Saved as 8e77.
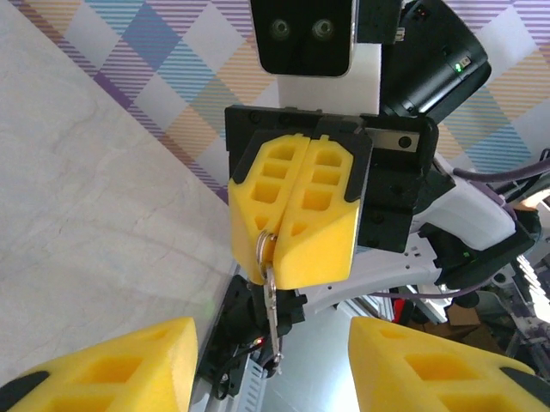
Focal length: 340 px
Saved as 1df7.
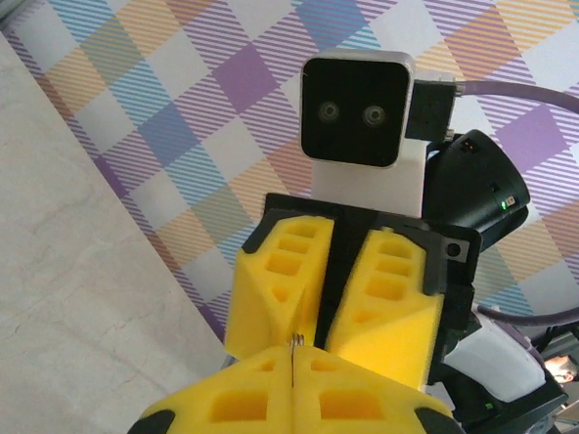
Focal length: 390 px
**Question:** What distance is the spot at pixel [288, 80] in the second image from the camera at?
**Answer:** 66.3 cm

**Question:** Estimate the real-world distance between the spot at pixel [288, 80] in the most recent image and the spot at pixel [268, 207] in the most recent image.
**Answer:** 54.5 cm

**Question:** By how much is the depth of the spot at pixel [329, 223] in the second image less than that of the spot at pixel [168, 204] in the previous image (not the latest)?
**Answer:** 45.1 cm

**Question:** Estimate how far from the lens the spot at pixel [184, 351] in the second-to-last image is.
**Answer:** 8.2 cm

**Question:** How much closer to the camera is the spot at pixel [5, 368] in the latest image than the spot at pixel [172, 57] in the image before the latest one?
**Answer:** 29.7 cm

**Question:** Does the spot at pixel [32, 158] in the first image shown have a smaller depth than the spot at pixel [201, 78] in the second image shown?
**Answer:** Yes

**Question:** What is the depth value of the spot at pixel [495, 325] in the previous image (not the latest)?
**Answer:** 349.0 cm

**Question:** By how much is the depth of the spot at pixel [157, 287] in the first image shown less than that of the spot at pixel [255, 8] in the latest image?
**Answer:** 16.0 cm

